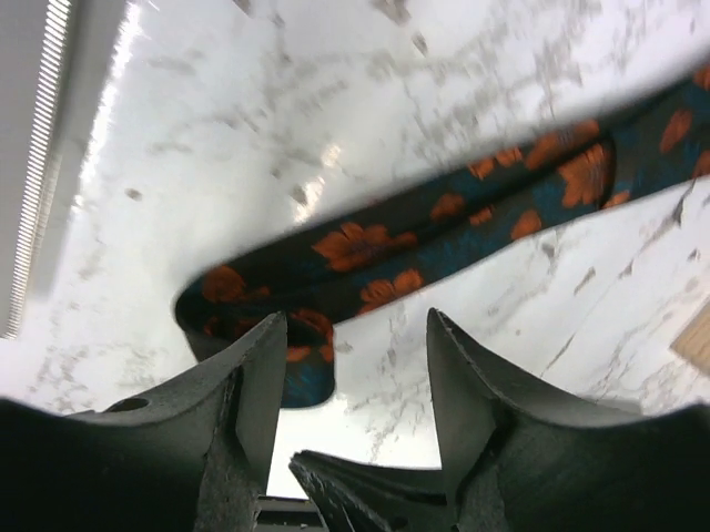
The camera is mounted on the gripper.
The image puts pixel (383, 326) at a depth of 10.7 inches.
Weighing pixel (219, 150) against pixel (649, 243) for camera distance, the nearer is pixel (219, 150).
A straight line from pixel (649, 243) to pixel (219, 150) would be 11.5 inches long.
